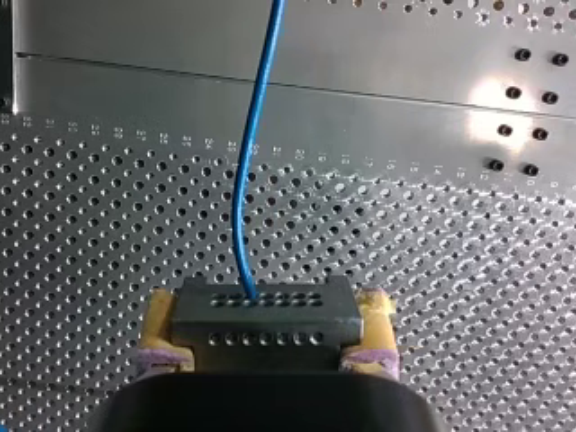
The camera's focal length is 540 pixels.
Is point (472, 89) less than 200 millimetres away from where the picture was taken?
no
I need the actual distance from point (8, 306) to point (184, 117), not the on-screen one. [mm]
256 millimetres
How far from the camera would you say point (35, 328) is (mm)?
519 millimetres
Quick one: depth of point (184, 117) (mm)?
464 millimetres
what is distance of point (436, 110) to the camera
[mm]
462 millimetres
